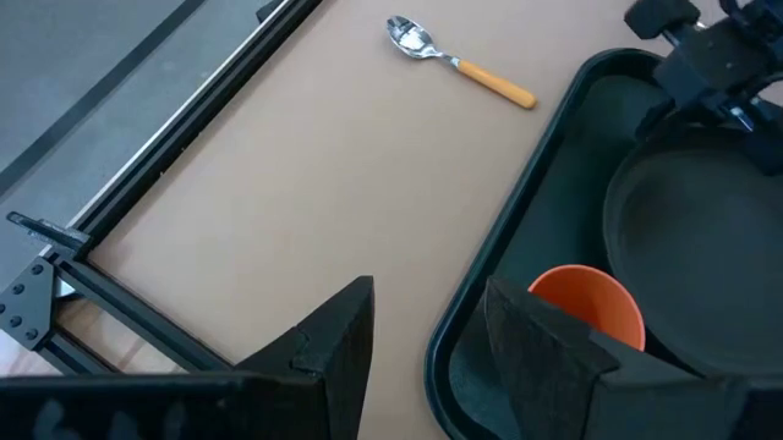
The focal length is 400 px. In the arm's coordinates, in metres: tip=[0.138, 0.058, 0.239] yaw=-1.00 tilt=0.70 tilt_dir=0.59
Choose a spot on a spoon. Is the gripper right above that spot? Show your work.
Spoon: at (494, 83)
Where the gripper would land: (411, 345)
Error right in the image ≈ 0.095 m
Error up in the image ≈ 0.272 m
Image right, in the arm's axes = (cos(yaw), sin(yaw)) = (cos(-1.00), sin(-1.00)) = (0.540, -0.841)
Image up, in the arm's axes = (-sin(yaw), cos(yaw)) = (0.841, 0.540)
Move = error right * image right + error up * image up = 0.095 * (0.540, -0.841) + 0.272 * (0.841, 0.540) = (0.280, 0.067) m
Goal = tip + move = (0.138, 0.058) + (0.280, 0.067) = (0.418, 0.125) m
Distance to move = sqrt(0.280^2 + 0.067^2) = 0.288 m
Lined up (within 0.02 m)? 0.288 >= 0.02, so no
